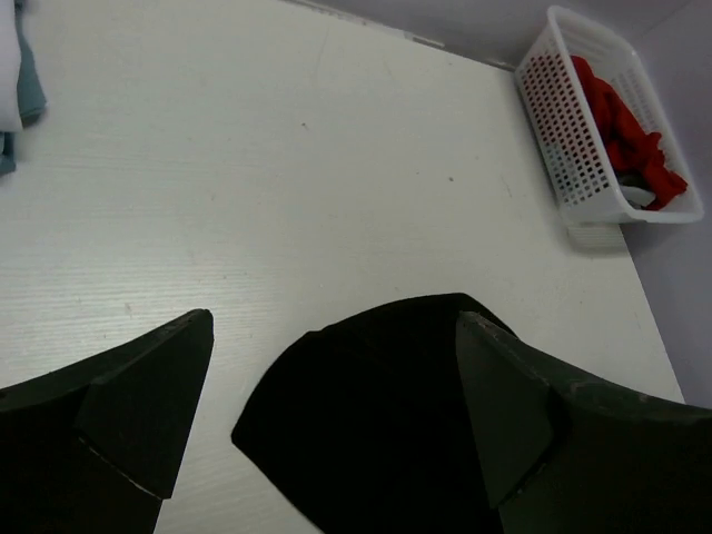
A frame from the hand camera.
distance camera to the point at (167,236):
36 centimeters
the point at (68,228) distance from viewpoint:
32 centimeters
lens-to-point at (597,302) distance:
64 centimeters
sensor-to-point at (115,21) distance:
40 centimeters
